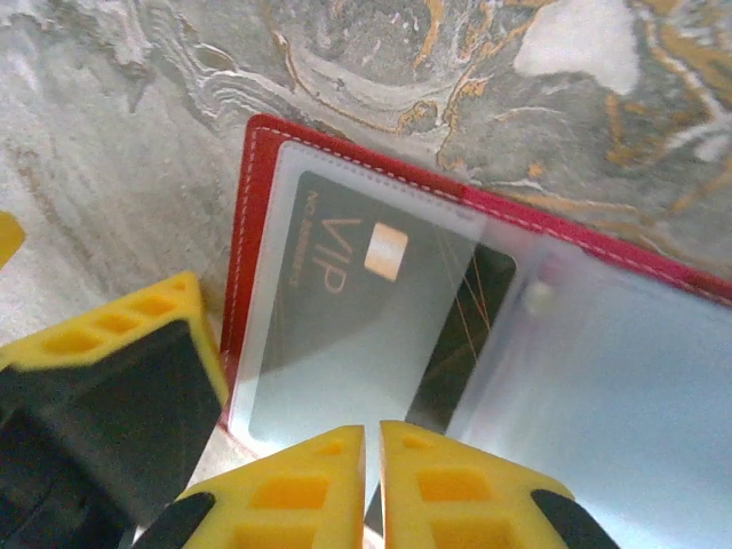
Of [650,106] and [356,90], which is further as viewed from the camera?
[356,90]

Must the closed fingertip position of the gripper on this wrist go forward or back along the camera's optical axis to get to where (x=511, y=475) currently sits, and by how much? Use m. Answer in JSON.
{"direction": "back", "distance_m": 0.026}

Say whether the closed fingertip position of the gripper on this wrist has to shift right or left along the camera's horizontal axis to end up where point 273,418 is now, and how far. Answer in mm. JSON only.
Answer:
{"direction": "left", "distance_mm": 31}

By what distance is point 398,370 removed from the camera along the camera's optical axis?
0.373 ft

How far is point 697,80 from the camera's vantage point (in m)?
0.073

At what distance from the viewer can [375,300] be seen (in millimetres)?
112

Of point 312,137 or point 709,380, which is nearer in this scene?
point 709,380

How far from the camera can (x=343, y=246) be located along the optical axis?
11.4 cm

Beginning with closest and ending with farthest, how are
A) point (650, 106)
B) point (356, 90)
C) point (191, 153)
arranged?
point (650, 106)
point (356, 90)
point (191, 153)

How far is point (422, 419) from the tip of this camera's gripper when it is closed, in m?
0.024

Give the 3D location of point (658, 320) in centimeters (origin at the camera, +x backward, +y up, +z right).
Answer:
(-8.2, -0.8, 5.4)

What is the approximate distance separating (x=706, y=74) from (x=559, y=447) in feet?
0.245

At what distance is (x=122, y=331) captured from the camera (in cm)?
11.2

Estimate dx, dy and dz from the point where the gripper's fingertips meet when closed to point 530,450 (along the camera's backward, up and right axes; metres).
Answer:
(-0.006, -0.004, 0.035)

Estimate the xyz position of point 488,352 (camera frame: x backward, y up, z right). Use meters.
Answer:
(-0.100, -0.017, 0.027)

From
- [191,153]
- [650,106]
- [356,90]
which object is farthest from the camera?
[191,153]

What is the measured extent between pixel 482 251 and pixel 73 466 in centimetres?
9.7

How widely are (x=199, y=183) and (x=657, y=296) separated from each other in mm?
124

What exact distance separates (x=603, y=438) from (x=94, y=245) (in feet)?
0.608

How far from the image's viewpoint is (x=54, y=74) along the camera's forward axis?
0.165m

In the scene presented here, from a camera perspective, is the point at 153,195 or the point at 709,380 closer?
the point at 709,380

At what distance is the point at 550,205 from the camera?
3.48 inches

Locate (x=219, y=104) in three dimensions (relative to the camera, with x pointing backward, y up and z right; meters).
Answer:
(-0.127, 0.049, -0.042)

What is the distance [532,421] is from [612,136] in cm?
6.0

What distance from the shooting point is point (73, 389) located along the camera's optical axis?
3.34 inches

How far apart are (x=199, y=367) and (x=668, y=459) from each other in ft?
0.356

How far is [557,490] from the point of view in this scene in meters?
0.064
